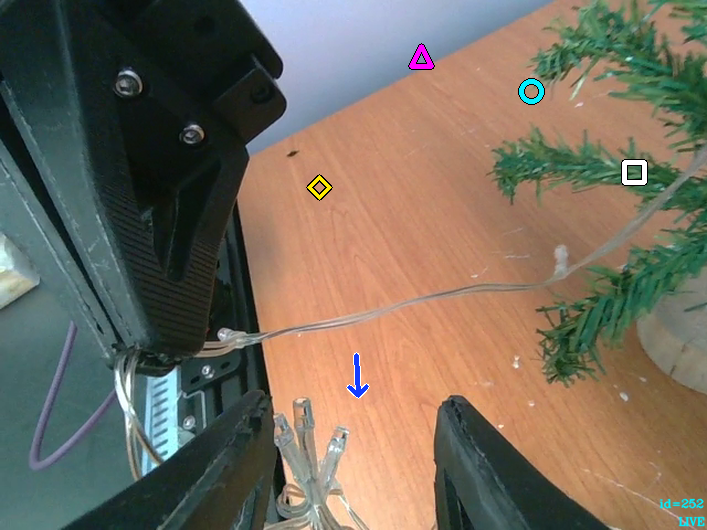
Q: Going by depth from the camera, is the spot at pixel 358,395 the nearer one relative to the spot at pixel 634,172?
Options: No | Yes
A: No
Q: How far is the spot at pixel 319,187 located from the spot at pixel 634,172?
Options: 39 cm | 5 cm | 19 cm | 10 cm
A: 39 cm
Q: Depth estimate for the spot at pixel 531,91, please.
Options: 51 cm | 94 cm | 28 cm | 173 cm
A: 51 cm
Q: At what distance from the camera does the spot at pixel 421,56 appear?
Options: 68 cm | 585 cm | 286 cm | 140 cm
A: 68 cm
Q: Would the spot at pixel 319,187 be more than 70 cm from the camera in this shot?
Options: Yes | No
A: No
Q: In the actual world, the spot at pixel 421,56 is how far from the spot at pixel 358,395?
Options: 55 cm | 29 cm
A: 55 cm
